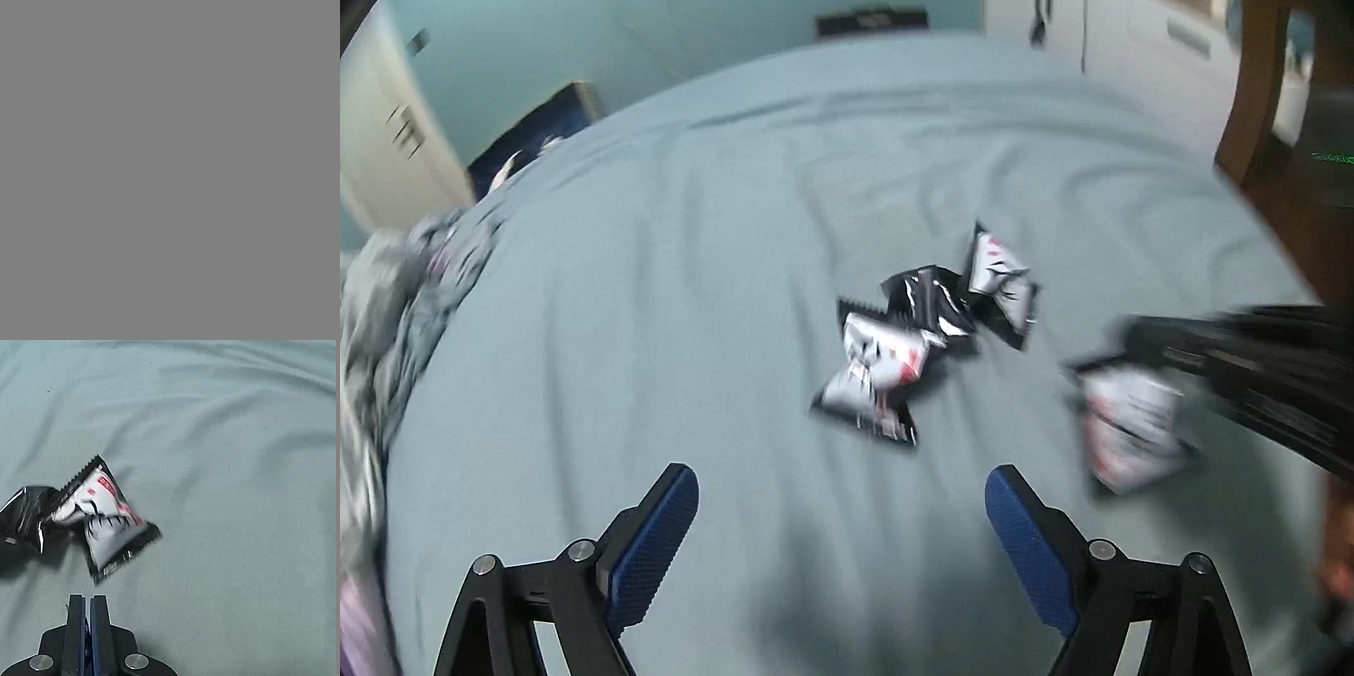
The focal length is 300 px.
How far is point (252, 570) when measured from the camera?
0.180m

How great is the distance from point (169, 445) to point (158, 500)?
0.055 m

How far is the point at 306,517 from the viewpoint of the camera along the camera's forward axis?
0.199m

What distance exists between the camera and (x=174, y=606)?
0.168 meters

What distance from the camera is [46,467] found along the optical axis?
234mm

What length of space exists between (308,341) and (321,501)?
305 mm

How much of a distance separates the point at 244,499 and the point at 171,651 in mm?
114

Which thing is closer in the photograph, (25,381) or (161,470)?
(161,470)

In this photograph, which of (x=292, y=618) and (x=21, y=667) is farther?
(x=292, y=618)

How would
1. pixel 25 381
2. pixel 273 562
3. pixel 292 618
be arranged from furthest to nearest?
1. pixel 25 381
2. pixel 273 562
3. pixel 292 618

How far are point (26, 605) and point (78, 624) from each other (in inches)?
3.81

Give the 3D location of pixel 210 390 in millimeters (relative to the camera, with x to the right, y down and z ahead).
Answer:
(49, -118, 285)

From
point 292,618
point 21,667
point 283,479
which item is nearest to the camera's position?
point 21,667

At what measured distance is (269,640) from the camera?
6.09 inches

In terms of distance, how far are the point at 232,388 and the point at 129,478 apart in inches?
6.08

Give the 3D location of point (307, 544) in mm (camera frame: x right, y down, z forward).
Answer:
(98, 22, 188)

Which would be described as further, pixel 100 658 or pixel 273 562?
pixel 273 562

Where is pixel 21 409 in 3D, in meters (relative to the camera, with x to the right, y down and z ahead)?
(-0.156, -0.113, 0.290)

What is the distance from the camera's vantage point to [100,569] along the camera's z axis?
177mm

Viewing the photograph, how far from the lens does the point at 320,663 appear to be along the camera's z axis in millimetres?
144

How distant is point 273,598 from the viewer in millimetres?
169

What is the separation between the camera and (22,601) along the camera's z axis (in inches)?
6.63

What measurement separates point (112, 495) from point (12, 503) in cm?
7.0
